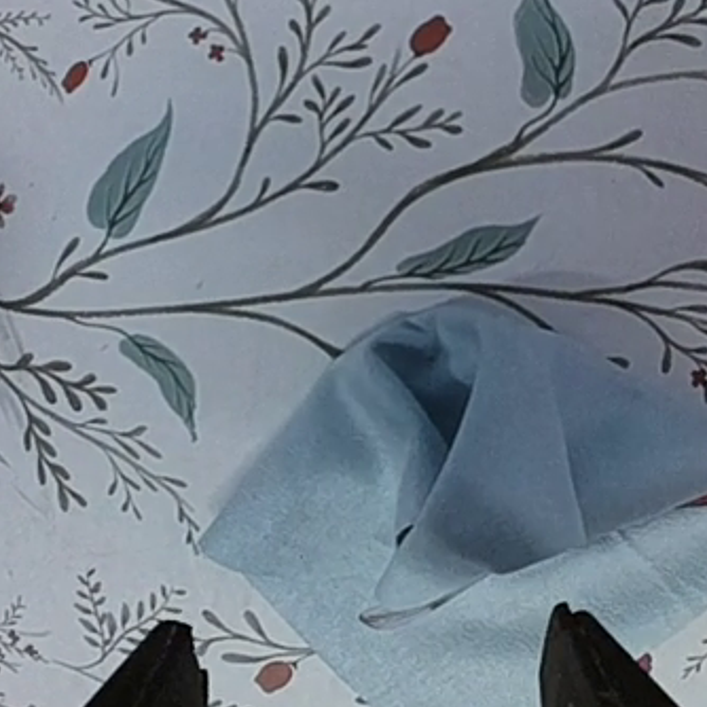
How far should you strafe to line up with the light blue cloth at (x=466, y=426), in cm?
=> 1.8 cm to the right, roughly.
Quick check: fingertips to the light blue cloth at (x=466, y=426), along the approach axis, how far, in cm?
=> 4.5 cm more.
